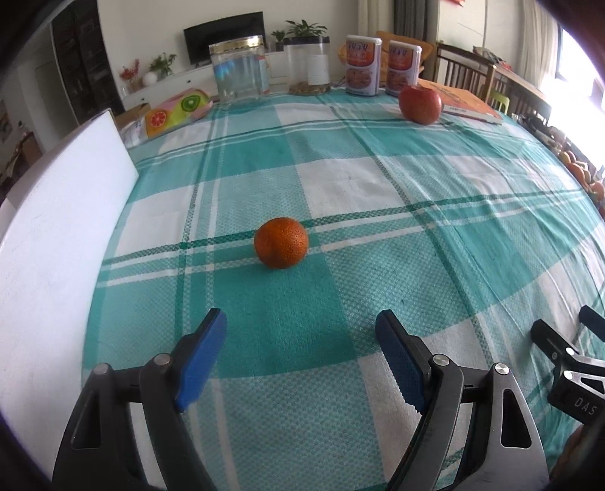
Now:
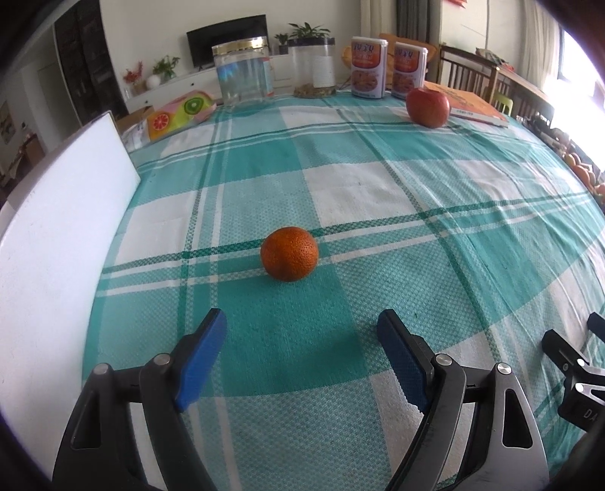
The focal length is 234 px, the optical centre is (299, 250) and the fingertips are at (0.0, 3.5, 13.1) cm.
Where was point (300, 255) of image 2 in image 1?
[291, 243]
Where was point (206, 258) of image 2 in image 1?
[203, 249]
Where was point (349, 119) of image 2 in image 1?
[342, 116]
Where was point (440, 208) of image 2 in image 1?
[428, 201]
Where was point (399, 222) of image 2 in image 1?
[387, 214]
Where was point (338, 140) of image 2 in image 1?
[330, 137]
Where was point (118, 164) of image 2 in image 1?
[117, 161]
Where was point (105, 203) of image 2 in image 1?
[105, 200]
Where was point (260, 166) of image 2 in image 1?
[255, 162]
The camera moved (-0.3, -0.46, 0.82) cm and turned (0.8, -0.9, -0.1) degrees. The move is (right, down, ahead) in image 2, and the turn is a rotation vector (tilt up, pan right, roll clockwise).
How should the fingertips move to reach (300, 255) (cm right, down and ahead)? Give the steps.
Match in image 1: (291, 243)
Lens distortion: small
Without the rotation = (291, 243) rotated by (-0.8, 0.9, 0.1) degrees = (295, 246)
Disparity in y = 246 − 255 = -9 px, too small to triangulate
Depth ≈ 12.1 cm
Right of the camera = (x − centre x) × depth ÷ focal length = (300 − 299) × 12.1 ÷ 234 = 0.1 cm
Down from the camera = (y − centre y) × depth ÷ focal length = (255 − 250) × 12.1 ÷ 234 = 0.3 cm
From the fingertips = (right, down, depth) − fingertips = (0.1, 0.3, 12.1) − (0.0, 3.5, 13.1) = (0.1, -3.2, -1.0) cm
Between the fingers? no
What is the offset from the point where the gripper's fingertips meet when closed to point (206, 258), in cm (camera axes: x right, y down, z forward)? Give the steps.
Match in image 1: (203, 249)
Lens distortion: small
Without the rotation = (203, 249) rotated by (-0.8, 0.9, 0.1) degrees = (207, 252)
Disparity in y = 252 − 258 = -6 px, too small to triangulate
Depth ≈ 15.1 cm
Right of the camera ≈ -6.4 cm
Down from the camera ≈ 0.6 cm
From the fingertips = (right, down, depth) − fingertips = (-6.4, 0.6, 15.1) − (0.0, 3.5, 13.1) = (-6.4, -2.9, 2.0) cm
Between the fingers? no
